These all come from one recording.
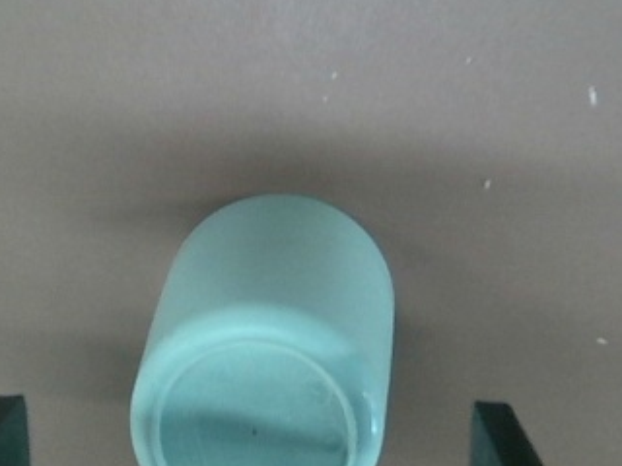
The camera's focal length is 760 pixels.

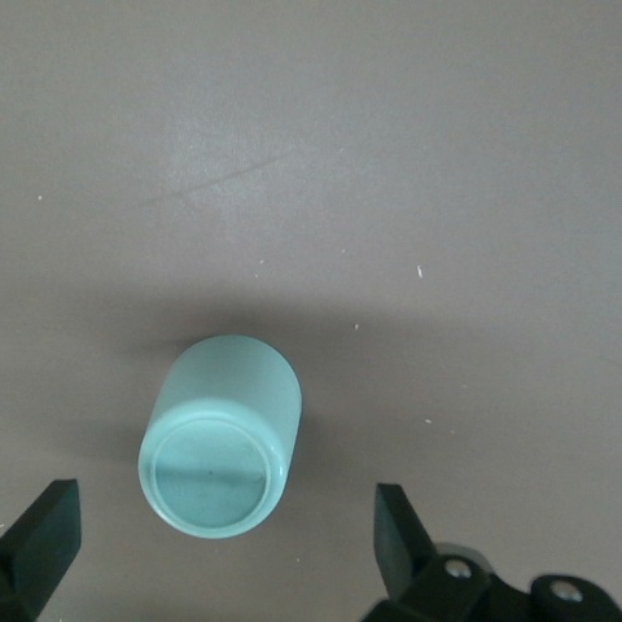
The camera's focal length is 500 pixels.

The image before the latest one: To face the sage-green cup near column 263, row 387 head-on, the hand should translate 0.002 m right and 0.009 m up.
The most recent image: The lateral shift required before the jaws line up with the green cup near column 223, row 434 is 0.004 m left.
